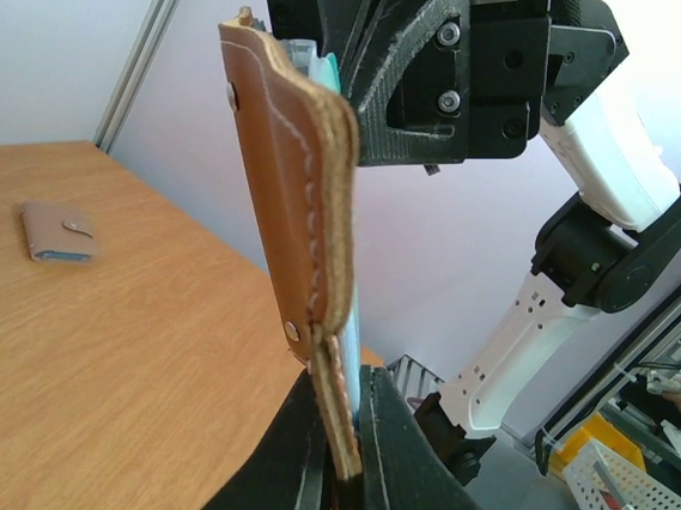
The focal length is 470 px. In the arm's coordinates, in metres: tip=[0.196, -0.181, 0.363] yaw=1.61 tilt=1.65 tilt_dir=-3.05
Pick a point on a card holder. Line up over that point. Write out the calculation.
Card holder: at (303, 206)
Going straight down, the gripper lands: below the picture
Offset right in the picture ≈ -0.027 m
Offset up in the picture ≈ -0.008 m, ignoring height (the point only appears above the landing spot because of the viewpoint)
Picture right, in the arm's axes = (cos(yaw), sin(yaw)) = (cos(1.61), sin(1.61)) = (-0.039, 0.999)
Picture up, in the arm's axes = (-sin(yaw), cos(yaw)) = (-0.999, -0.039)
Move = offset right × picture right + offset up × picture up = -0.027 × (-0.039, 0.999) + (-0.008) × (-0.999, -0.039) = (0.009, -0.027) m
Target = tip + move = (0.196, -0.181) + (0.009, -0.027) = (0.205, -0.208) m
Distance to move = √(0.009² + (-0.027)²) = 0.028 m
Lined up before the move (within 0.02 m)? 0.028 ≥ 0.02, so no
